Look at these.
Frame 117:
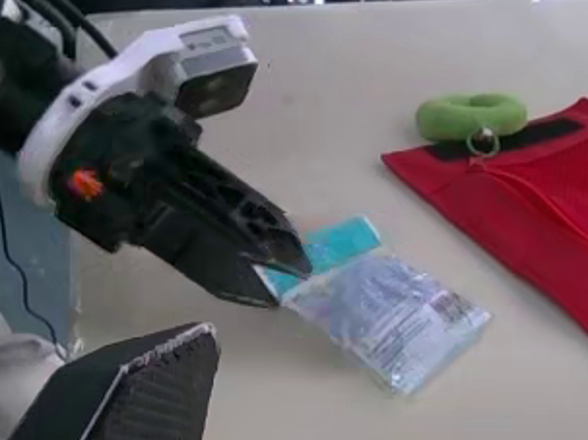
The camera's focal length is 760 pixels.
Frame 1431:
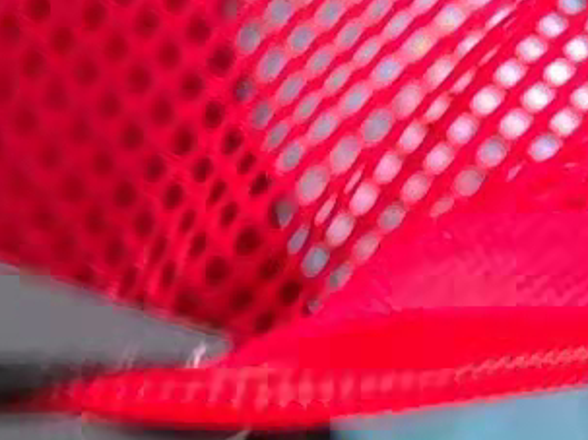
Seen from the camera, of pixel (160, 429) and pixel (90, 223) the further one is pixel (90, 223).
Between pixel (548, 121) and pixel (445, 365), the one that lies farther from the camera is pixel (548, 121).
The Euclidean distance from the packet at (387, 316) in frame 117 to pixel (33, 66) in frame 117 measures 196mm.
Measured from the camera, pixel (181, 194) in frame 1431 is 111mm away.
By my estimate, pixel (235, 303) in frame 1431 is 103mm from the camera.
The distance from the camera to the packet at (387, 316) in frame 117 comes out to 380mm.
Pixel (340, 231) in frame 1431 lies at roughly 103mm from the camera.
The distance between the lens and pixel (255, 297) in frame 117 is 352mm.
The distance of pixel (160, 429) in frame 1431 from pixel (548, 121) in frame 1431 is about 70mm.
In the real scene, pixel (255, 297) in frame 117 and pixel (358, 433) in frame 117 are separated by 79mm, point to point.
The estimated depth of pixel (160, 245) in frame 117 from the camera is 344mm.
